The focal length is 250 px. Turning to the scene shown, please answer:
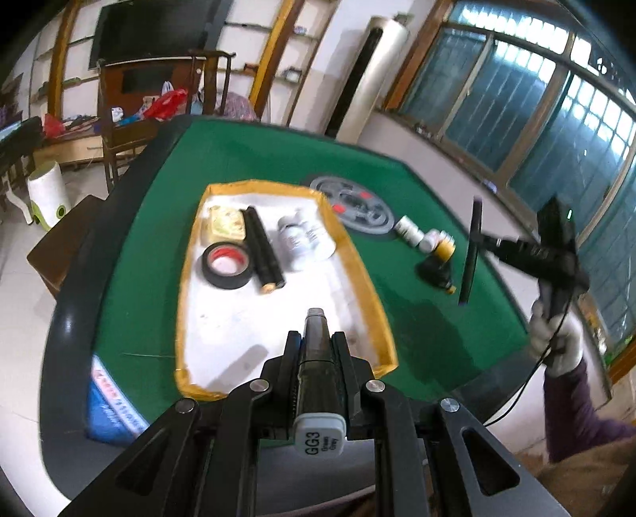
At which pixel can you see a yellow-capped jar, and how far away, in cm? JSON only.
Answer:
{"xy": [445, 248], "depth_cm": 44.7}

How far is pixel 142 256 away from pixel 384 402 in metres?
0.29

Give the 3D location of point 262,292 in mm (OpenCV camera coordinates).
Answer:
(-56, 21, 262)

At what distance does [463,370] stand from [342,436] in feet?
1.07

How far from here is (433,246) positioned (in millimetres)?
442

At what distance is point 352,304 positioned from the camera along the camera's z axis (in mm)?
281

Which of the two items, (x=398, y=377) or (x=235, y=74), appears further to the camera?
(x=235, y=74)

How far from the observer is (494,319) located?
411mm

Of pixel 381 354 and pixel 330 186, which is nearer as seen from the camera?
pixel 381 354

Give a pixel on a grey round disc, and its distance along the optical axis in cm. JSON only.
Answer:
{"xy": [352, 205], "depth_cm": 47.6}

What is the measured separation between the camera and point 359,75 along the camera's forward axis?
4.858ft

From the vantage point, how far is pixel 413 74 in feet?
4.96

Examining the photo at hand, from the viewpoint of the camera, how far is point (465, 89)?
3.771 feet

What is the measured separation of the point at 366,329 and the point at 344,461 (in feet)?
0.45

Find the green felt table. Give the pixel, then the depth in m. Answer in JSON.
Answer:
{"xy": [238, 158], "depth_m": 0.462}

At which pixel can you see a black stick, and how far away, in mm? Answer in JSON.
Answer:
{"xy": [262, 248], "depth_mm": 290}

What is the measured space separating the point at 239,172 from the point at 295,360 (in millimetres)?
424

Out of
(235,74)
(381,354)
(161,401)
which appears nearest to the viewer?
(161,401)

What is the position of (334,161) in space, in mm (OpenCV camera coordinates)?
(56, -311, 625)

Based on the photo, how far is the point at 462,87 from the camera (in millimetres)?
1155

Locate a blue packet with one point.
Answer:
(111,402)

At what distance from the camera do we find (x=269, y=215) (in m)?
0.35

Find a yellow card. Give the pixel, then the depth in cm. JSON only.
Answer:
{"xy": [226, 224], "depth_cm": 28.5}
